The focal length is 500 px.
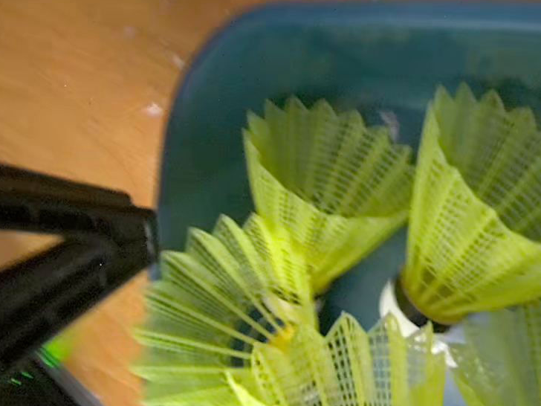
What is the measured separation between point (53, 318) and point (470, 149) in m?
0.117

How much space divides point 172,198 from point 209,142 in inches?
0.85

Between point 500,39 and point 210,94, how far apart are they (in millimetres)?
92

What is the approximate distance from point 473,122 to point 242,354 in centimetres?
10.0

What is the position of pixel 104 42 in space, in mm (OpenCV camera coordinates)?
(-95, -88, 320)

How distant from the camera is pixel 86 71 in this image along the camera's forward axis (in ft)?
1.094

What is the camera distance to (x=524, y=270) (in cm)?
12.3

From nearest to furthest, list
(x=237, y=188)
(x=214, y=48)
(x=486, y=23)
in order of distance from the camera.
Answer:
(x=486, y=23), (x=214, y=48), (x=237, y=188)

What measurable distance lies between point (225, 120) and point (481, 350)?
107 mm

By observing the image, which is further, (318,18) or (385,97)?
(385,97)

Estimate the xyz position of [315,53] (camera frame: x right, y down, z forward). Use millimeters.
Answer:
(15, -44, 160)

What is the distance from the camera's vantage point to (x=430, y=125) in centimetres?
13.6

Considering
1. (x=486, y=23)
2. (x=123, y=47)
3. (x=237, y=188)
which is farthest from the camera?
(x=123, y=47)

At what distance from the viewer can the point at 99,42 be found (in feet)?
1.059

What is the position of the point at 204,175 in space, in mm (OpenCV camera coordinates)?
(-21, -9, 177)

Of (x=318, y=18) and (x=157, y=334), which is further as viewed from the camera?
(x=157, y=334)

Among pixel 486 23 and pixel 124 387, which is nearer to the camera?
pixel 486 23

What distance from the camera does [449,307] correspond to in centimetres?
13.9

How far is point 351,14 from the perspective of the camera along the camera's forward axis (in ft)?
0.420

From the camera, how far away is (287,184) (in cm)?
16.2

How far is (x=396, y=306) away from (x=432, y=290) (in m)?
0.013

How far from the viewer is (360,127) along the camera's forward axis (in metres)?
0.171

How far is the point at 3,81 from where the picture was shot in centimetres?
40.8
